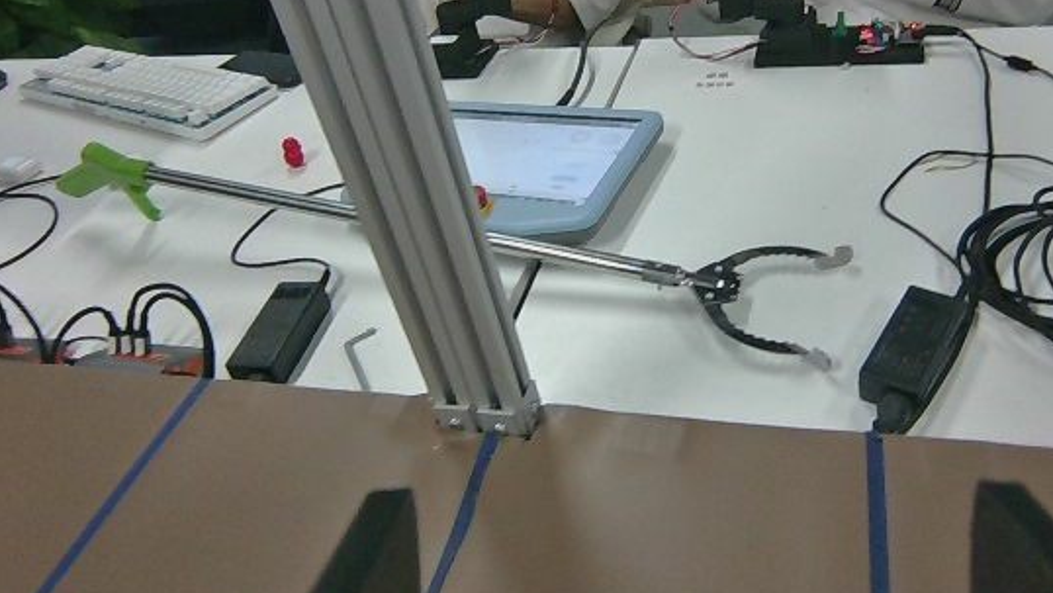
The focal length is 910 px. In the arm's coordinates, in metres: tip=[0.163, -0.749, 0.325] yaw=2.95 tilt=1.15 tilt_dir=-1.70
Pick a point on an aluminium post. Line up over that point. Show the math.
Aluminium post: pixel (366, 98)
Where the gripper would land: below the image
Offset right in the image: about -0.144 m
Offset up in the image: about 0.295 m
Image right, in the arm's axes = (cos(yaw), sin(yaw)) = (cos(2.95), sin(2.95)) = (-0.982, 0.190)
Image up, in the arm's axes = (-sin(yaw), cos(yaw)) = (-0.190, -0.982)
Move = offset right * image right + offset up * image up = -0.144 * (-0.982, 0.190) + 0.295 * (-0.190, -0.982) = (0.085, -0.317) m
Goal = tip + move = (0.163, -0.749) + (0.085, -0.317) = (0.248, -1.066) m
Distance to move = sqrt(0.085^2 + (-0.317)^2) = 0.328 m
Lined up to begin with (within 0.02 m)? 0.328 >= 0.02, so no
